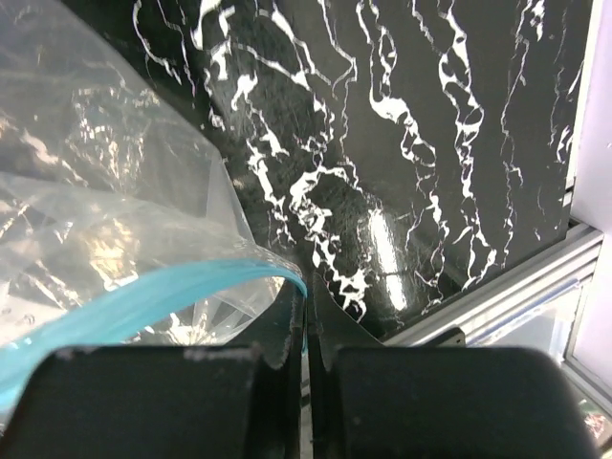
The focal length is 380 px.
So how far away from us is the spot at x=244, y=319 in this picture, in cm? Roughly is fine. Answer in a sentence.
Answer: The camera is separated from the spot at x=244, y=319 by 30 centimetres.
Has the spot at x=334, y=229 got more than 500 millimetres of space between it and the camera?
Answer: No.
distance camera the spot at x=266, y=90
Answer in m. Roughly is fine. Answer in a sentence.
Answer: The camera is separated from the spot at x=266, y=90 by 0.22 metres.
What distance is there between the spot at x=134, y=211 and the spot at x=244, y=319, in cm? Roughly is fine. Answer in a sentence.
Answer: The direct distance between the spot at x=134, y=211 and the spot at x=244, y=319 works out to 12 centimetres.
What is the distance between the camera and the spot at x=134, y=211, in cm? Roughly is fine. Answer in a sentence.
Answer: From the lens, the spot at x=134, y=211 is about 23 centimetres away.
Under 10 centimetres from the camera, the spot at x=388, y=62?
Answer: No.
